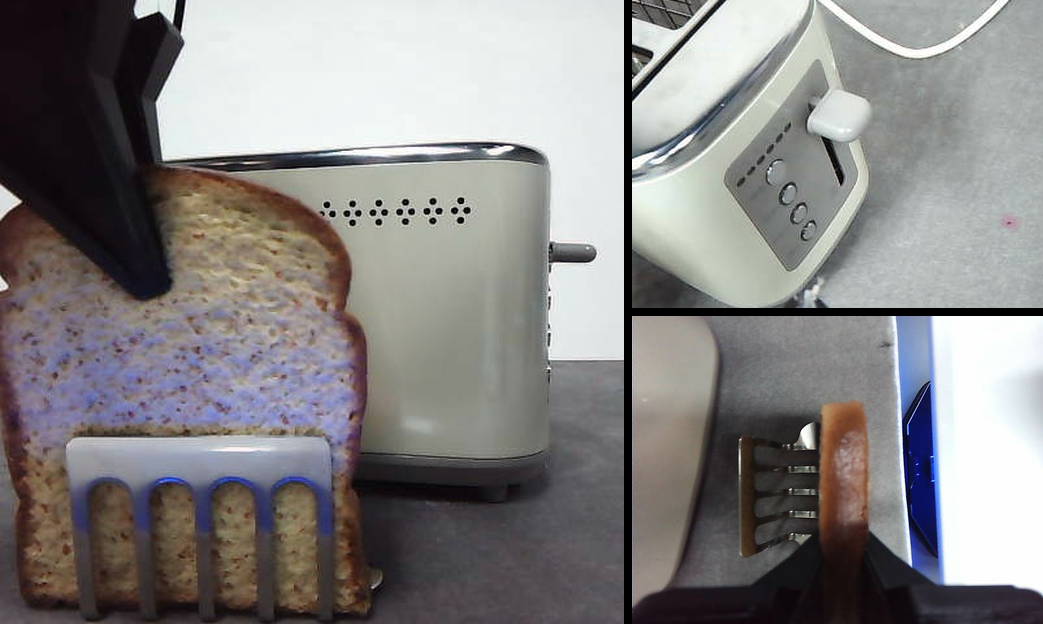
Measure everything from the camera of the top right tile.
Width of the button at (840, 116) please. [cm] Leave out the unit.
2.9
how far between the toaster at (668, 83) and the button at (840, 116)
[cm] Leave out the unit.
8.4
